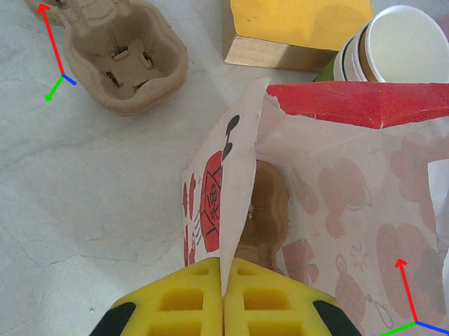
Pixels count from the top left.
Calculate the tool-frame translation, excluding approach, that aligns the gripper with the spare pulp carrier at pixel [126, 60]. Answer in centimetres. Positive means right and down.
-10.5, -4.7

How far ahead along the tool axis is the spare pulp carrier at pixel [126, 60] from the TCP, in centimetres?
26.2

